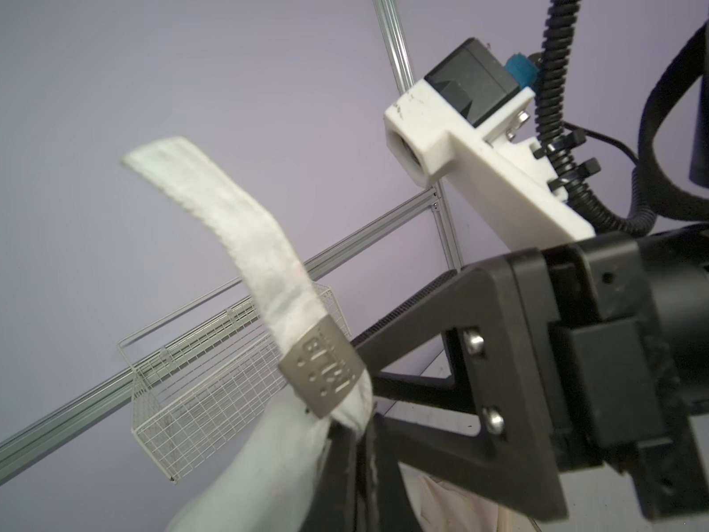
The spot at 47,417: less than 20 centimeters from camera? No.
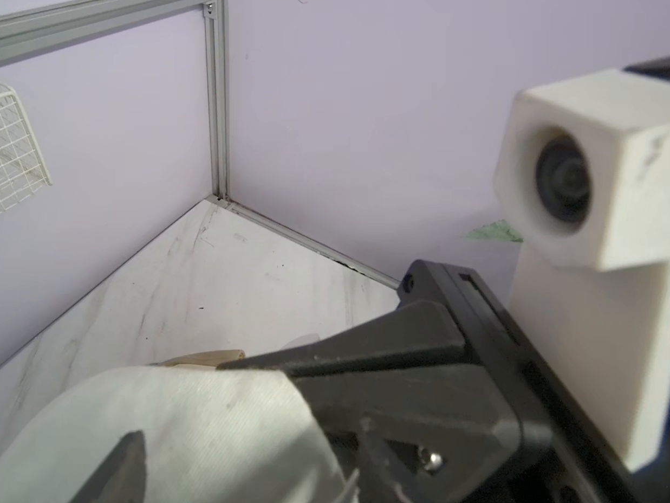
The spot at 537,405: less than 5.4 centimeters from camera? No.
